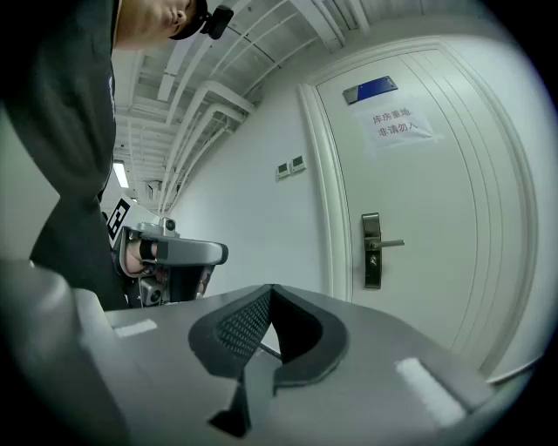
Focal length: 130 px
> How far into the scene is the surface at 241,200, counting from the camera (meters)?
1.098
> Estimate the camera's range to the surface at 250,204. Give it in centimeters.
100.9
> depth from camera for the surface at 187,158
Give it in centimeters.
178.5
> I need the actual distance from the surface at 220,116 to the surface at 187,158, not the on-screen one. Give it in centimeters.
109.7
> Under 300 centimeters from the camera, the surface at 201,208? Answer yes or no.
Yes.
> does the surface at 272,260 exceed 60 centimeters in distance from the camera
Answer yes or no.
Yes.
